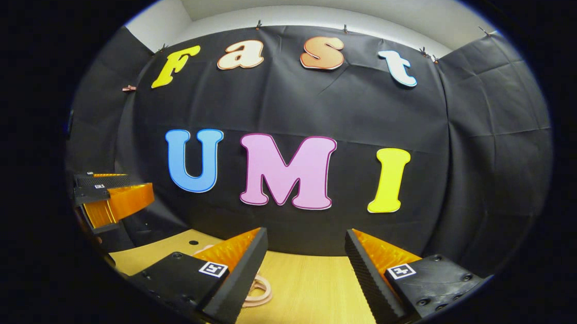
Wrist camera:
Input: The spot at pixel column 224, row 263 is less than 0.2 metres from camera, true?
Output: yes
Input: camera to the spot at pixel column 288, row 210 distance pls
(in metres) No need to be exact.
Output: 0.62
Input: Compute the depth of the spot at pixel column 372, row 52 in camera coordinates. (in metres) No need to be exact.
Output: 0.59
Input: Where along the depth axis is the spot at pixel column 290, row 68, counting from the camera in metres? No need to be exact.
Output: 0.62
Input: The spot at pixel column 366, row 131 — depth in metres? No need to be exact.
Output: 0.57
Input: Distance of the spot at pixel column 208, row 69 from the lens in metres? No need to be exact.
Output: 0.59
